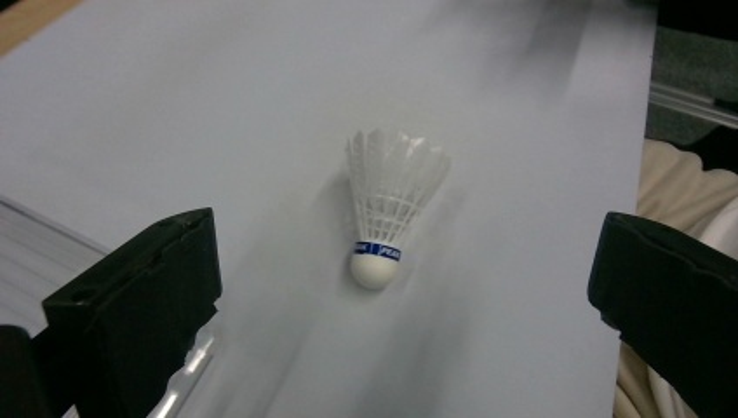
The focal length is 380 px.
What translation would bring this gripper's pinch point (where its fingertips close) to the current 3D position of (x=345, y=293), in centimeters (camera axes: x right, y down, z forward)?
(-2.3, 4.0, 10.0)

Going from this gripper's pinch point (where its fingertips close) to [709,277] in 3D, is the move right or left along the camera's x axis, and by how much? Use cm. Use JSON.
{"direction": "right", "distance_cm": 4.7}

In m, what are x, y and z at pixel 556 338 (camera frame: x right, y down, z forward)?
(0.100, 0.069, 0.201)

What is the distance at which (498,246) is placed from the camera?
0.229m

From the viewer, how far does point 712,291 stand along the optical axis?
62 millimetres

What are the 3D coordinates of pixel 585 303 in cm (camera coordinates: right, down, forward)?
(12.2, 5.3, 21.1)

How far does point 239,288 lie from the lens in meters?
0.214

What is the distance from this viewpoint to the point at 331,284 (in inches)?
8.50

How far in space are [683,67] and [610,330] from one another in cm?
162.5

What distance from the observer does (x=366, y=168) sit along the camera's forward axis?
202 mm

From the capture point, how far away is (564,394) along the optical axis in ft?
0.615

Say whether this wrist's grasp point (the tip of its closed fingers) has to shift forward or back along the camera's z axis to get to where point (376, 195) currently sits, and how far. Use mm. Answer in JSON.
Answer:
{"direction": "forward", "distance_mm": 88}

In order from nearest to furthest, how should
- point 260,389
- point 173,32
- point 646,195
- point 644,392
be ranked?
point 260,389, point 644,392, point 646,195, point 173,32

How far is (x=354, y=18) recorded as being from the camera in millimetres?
345

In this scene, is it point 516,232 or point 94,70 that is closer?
point 516,232

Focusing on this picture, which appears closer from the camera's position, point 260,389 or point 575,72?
point 260,389

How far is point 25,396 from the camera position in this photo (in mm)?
46

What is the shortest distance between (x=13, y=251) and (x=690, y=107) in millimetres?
1640

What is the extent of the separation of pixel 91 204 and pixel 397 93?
226mm

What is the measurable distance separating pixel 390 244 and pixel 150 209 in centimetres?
15.7

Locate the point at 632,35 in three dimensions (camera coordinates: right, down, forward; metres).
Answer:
(0.233, -0.154, 0.332)

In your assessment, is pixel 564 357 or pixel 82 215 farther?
pixel 82 215

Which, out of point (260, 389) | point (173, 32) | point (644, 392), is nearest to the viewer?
point (260, 389)

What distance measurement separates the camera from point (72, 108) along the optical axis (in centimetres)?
28.5

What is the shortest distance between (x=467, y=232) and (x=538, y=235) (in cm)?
4.4

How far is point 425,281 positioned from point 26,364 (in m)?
0.187

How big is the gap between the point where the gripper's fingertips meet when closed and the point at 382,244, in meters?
0.087
